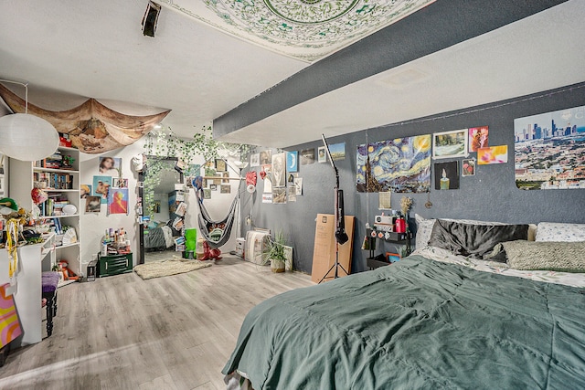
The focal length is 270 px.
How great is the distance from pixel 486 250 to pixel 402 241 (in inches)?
34.8

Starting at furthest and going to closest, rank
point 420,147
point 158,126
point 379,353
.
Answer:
point 158,126, point 420,147, point 379,353

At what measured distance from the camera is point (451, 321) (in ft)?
4.02

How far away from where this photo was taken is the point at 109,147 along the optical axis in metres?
3.40

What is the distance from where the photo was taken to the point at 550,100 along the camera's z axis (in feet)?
7.12

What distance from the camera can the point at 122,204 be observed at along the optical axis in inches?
180

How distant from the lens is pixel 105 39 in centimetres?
204

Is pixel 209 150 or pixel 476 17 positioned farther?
pixel 209 150

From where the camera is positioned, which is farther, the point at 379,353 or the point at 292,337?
the point at 292,337

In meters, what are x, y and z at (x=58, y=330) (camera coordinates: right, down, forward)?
(-2.15, 1.24, 2.50)

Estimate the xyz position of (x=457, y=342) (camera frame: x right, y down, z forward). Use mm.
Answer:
(625, 561, 1036)

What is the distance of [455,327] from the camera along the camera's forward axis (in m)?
1.16

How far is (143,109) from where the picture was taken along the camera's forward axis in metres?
3.52

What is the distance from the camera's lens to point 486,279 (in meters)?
1.76

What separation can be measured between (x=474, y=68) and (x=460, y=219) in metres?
1.40

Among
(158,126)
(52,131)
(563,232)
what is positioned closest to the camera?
(563,232)

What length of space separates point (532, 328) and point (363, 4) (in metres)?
1.61

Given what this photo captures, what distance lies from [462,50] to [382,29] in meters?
0.53

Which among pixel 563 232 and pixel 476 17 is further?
pixel 563 232

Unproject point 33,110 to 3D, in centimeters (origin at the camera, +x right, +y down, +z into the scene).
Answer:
(-260, -85, 274)

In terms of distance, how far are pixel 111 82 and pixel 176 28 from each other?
4.39 feet

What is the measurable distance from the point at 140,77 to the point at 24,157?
3.89 ft

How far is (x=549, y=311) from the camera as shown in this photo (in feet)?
4.20
